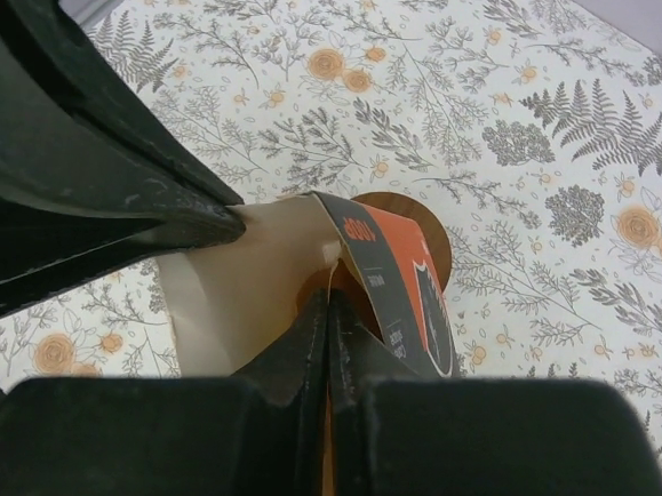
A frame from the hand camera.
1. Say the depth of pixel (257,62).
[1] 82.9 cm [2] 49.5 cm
2
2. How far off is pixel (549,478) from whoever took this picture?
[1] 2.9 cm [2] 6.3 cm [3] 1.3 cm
1
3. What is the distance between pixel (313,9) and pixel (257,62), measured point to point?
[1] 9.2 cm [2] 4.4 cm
1
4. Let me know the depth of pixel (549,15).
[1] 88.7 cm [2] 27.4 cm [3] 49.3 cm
3
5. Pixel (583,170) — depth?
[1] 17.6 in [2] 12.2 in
1
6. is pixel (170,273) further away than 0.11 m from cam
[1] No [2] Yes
2
